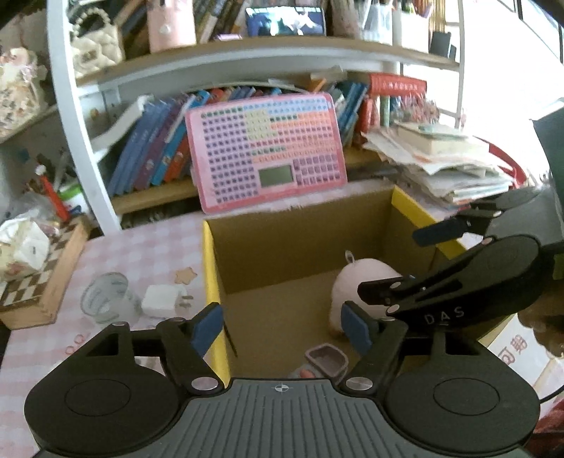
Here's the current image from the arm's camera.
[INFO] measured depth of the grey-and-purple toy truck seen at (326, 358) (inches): 8.8
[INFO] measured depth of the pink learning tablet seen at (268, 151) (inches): 20.0
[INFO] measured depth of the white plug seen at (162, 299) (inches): 12.0
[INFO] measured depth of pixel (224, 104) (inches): 18.3
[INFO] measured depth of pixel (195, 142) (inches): 18.3
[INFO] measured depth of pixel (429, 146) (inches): 18.4
